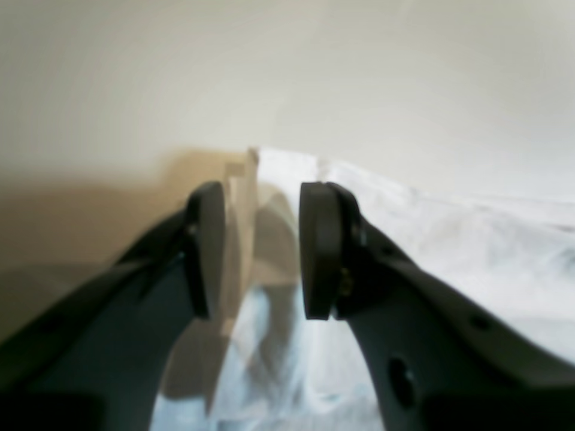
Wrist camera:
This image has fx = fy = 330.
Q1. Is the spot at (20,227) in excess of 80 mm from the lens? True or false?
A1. True

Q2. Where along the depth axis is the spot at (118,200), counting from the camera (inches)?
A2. 6.3 in

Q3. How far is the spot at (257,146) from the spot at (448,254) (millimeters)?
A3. 105 mm

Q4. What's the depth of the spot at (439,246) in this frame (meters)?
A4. 0.155 m

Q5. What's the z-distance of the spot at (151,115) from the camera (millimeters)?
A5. 163 mm

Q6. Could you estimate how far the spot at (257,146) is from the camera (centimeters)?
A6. 16.7 cm

